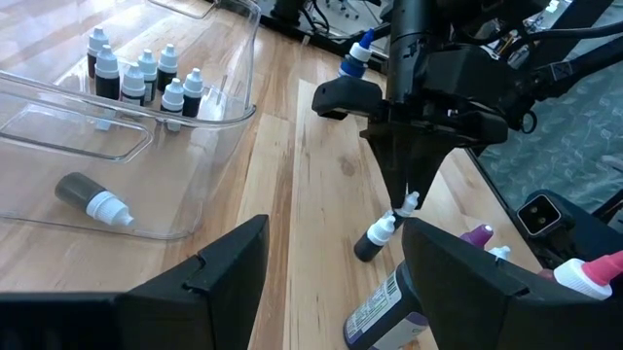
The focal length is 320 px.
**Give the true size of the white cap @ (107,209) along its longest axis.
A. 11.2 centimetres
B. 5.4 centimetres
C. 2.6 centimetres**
C

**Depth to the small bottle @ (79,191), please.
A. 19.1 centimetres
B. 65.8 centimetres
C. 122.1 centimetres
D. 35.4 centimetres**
A

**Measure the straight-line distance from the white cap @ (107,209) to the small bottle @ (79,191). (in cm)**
2.1 centimetres

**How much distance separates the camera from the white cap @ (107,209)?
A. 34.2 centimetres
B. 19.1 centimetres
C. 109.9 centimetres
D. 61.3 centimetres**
B

